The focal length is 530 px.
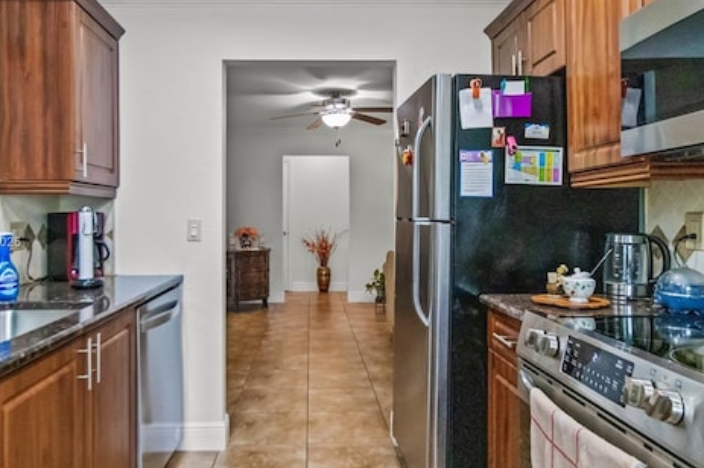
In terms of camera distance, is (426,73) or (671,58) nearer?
(671,58)

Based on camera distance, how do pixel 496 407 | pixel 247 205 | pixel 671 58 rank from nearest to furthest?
pixel 671 58
pixel 496 407
pixel 247 205

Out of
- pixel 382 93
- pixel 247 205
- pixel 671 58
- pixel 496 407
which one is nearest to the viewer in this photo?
pixel 671 58

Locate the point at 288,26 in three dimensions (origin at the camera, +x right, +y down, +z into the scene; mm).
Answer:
(-348, -1116, 2836)

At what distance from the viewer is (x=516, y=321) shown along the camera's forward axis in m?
1.79

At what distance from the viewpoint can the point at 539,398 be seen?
1478mm

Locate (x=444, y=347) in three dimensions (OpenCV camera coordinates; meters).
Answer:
(0.35, 0.44, 2.05)

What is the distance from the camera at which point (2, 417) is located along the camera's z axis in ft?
3.66

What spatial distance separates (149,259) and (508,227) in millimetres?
1833

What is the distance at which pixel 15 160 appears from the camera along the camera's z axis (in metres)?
2.17

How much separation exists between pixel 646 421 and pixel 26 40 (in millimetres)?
2553

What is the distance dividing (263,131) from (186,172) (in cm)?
501

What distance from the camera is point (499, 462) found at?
1.93 m

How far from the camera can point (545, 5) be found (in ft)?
7.34

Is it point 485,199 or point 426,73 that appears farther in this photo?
point 426,73

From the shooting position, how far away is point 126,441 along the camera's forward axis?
1944 millimetres

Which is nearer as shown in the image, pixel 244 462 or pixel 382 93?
pixel 244 462

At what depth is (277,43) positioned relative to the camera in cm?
283

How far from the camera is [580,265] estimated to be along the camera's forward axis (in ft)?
7.07

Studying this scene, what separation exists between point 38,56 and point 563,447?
241 cm

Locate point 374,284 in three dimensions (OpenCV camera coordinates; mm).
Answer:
(302, 708, 7309)

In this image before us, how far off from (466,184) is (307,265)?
21.6 ft

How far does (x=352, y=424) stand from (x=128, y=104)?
2209 mm
